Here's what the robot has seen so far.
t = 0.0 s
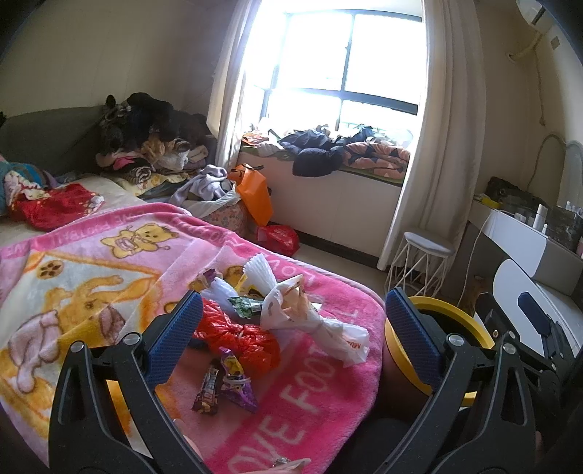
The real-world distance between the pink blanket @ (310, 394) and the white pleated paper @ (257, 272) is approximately 20.4 centimetres.
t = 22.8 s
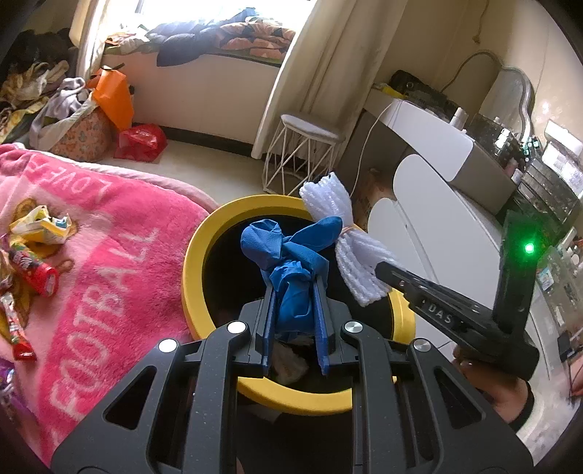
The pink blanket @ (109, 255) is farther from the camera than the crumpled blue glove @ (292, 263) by 6.9 centimetres.
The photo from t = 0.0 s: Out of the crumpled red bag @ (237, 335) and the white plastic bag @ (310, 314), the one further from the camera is the white plastic bag.
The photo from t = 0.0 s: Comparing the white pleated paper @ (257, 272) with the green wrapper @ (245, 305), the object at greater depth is the white pleated paper.
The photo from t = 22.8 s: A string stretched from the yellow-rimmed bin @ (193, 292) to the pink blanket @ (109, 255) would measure 12.6 centimetres.
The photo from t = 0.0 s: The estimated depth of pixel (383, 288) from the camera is 138.7 centimetres.
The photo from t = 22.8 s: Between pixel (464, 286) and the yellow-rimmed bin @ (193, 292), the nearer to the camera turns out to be the yellow-rimmed bin @ (193, 292).
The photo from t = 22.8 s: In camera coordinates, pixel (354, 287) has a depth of 21.1 centimetres.
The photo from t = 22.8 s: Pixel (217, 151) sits 140.4 centimetres from the camera.
